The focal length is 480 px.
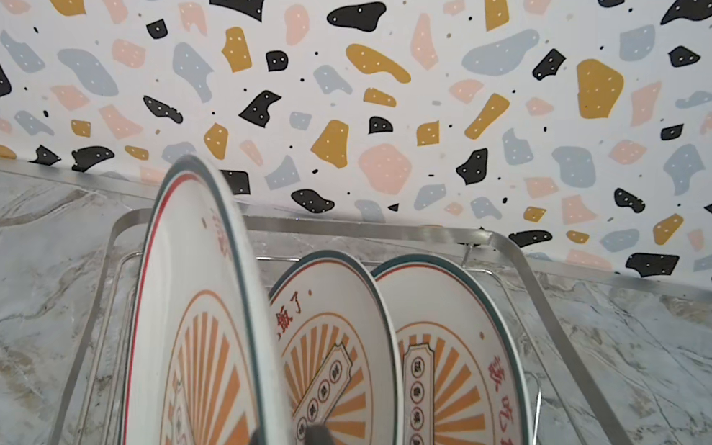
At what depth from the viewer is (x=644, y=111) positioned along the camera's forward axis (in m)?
0.497

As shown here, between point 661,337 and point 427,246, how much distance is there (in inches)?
9.45

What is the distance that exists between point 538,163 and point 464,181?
75 mm

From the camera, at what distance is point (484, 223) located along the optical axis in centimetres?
58.1

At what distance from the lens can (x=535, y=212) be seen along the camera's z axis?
57.3cm

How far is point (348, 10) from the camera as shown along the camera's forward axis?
0.419 meters

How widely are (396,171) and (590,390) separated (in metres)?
0.255

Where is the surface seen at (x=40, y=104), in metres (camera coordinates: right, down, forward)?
(-0.329, -0.115, 0.457)

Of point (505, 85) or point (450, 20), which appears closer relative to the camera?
point (450, 20)

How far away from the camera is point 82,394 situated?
13.36 inches

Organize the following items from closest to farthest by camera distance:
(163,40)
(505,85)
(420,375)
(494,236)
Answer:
(420,375)
(163,40)
(505,85)
(494,236)

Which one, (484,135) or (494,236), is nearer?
(484,135)

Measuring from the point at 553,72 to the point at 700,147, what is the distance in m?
0.176

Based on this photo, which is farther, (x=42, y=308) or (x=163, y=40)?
(x=163, y=40)

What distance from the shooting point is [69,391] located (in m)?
0.334

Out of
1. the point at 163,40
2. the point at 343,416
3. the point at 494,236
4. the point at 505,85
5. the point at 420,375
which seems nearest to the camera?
the point at 343,416

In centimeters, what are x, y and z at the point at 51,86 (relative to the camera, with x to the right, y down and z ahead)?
(-31.0, -12.9, 44.5)

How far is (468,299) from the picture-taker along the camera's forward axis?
26.7 cm

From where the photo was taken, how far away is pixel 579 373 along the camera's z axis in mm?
483

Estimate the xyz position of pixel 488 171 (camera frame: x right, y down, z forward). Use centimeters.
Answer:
(13.7, -5.4, 53.5)

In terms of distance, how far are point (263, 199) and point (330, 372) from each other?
30.7cm

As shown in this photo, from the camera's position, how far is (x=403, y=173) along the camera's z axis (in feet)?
1.751

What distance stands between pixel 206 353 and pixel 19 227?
380 mm
